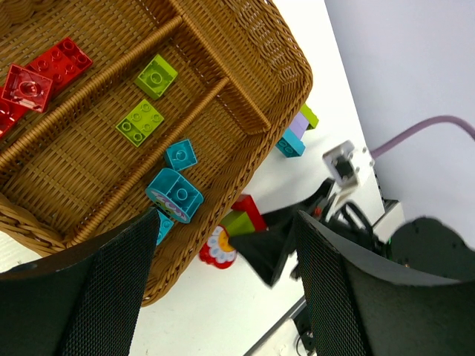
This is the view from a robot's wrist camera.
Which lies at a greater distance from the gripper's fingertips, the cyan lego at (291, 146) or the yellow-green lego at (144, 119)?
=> The cyan lego
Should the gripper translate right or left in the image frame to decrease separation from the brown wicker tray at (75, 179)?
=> Left
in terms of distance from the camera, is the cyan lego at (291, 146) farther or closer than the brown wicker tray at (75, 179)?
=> Farther
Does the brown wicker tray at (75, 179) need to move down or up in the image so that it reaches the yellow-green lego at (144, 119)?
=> Up
